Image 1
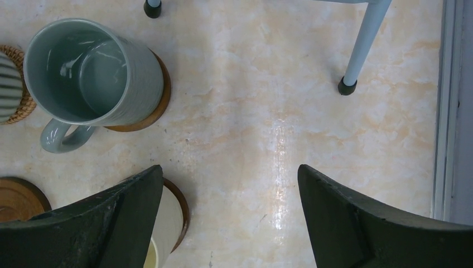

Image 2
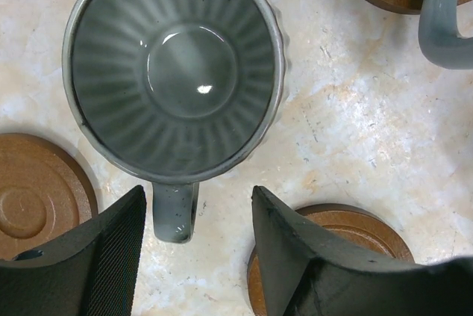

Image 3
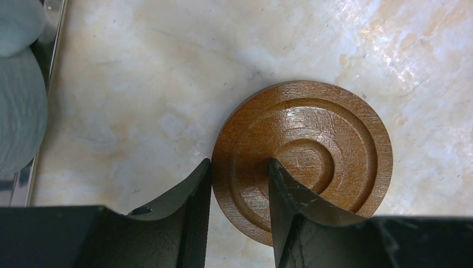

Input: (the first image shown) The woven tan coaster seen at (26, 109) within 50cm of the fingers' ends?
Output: yes
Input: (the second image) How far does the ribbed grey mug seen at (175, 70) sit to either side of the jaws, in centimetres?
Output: Roughly 1.3cm to the left.
